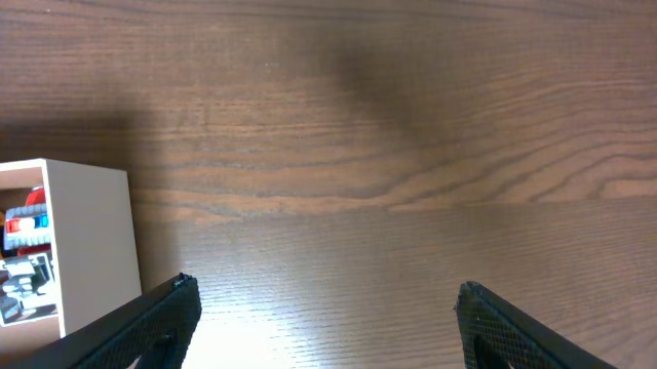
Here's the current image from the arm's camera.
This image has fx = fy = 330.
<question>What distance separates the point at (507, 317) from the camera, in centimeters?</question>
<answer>It's roughly 7.1 cm from the lens.</answer>
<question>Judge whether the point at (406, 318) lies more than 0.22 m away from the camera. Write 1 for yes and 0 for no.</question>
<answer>1</answer>
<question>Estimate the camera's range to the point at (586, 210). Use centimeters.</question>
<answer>33.8 cm or so.</answer>
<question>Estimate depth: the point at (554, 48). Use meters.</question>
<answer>Depth: 0.346 m.</answer>
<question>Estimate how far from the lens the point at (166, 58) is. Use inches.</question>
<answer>Somewhere near 12.3 in.</answer>
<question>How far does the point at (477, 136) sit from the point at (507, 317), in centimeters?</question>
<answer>Just about 29.6 cm.</answer>
